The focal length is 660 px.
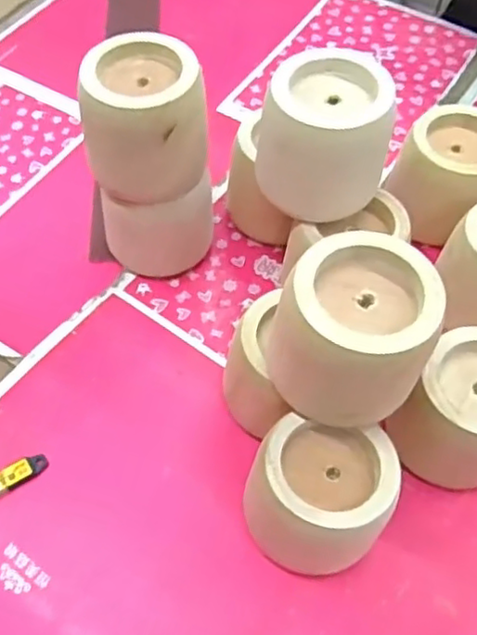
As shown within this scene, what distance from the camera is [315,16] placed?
1.193m

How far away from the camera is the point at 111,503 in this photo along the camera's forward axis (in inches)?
26.82

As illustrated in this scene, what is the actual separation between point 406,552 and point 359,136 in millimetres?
421

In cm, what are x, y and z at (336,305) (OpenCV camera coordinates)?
(8.0, -0.9, 55.4)

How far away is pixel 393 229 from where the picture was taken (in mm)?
762

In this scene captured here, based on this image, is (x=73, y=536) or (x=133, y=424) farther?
(x=133, y=424)

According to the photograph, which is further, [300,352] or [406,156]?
[406,156]

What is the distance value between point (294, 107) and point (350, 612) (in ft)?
1.656

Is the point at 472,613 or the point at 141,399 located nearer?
the point at 472,613

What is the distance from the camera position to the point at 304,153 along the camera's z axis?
69.4cm

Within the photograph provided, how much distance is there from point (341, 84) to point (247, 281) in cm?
26.8

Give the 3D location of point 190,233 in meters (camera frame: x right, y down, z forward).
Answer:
(-0.060, -0.103, 0.814)

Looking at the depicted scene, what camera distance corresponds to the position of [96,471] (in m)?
0.697

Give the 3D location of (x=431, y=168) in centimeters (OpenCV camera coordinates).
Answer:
(23.0, -17.8, 82.5)

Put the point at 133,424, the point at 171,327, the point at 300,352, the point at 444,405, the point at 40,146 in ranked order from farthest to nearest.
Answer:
the point at 40,146 → the point at 171,327 → the point at 133,424 → the point at 444,405 → the point at 300,352

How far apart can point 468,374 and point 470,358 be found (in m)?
0.019

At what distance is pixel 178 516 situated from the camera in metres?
0.677

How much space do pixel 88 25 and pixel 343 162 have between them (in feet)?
2.346

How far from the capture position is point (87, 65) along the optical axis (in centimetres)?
68.5

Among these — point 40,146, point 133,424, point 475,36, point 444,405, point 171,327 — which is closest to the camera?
point 444,405

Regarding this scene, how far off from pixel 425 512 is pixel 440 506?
0.061ft

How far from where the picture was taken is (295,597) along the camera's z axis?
0.648m

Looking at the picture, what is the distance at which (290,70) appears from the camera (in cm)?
69.4
